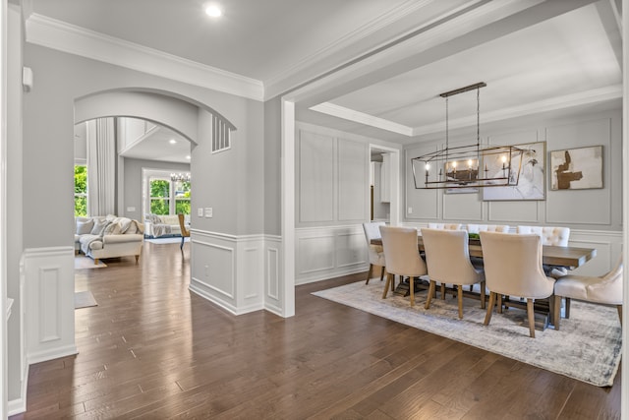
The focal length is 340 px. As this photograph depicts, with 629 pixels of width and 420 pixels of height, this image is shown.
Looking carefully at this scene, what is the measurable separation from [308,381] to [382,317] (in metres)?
1.51

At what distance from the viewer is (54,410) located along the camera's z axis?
1.98 meters

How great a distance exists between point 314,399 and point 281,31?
8.87 ft

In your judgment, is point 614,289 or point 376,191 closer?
point 614,289

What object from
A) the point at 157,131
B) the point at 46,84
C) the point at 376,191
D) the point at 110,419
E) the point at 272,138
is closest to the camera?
the point at 110,419

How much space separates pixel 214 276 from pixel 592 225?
16.4 ft

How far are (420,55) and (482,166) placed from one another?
371cm

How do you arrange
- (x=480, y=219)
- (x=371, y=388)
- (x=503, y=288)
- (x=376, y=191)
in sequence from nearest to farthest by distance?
(x=371, y=388)
(x=503, y=288)
(x=480, y=219)
(x=376, y=191)

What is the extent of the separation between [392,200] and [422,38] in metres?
4.54

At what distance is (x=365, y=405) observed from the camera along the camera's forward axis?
80.7 inches

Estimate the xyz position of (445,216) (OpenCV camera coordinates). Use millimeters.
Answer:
(2352, 123, 6164)

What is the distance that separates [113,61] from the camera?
9.75 feet

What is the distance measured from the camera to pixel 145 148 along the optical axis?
9164 millimetres

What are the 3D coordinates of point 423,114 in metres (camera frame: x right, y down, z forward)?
(1.63, -1.43, 5.18)

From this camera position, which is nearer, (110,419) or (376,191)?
(110,419)

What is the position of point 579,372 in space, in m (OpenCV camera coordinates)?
(1.87, 1.14, 2.42)

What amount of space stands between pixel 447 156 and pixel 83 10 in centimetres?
535

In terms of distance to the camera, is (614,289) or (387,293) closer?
(614,289)

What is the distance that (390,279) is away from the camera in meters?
4.34

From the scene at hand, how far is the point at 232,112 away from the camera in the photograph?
12.3ft

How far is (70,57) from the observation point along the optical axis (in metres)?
2.77

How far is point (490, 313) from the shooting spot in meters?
3.33

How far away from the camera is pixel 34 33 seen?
2.60m
